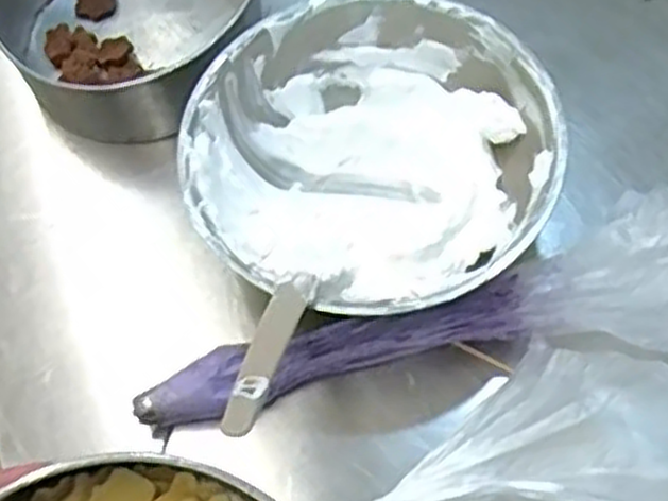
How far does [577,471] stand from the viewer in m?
0.473

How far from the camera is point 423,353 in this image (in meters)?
0.552

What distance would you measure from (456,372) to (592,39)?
273 mm

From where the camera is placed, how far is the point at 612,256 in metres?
0.504

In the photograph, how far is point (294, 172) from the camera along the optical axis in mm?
606

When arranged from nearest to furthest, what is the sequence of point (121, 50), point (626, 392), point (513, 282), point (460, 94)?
point (626, 392) < point (513, 282) < point (460, 94) < point (121, 50)

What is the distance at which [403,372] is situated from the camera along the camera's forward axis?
0.546m

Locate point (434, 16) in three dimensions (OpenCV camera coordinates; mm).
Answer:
(66, -155, 571)

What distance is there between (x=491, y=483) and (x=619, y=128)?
26.7 centimetres

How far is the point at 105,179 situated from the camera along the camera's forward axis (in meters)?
0.611

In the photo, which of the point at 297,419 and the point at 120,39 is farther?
the point at 120,39

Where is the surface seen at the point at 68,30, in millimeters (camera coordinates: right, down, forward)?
(-217, -181, 668)

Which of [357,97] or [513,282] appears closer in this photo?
[513,282]

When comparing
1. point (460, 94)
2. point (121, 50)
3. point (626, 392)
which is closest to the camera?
point (626, 392)

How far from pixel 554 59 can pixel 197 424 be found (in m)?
0.364

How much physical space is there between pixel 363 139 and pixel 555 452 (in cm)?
24.3

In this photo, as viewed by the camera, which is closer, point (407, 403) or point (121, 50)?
point (407, 403)

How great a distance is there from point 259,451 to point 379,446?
2.90 inches

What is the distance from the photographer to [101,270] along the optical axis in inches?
22.95

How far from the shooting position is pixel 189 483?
1.232 ft

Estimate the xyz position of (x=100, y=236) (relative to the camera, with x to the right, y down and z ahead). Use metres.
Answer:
(-0.168, -0.010, 0.592)

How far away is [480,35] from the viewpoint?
559mm

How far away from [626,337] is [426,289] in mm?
123
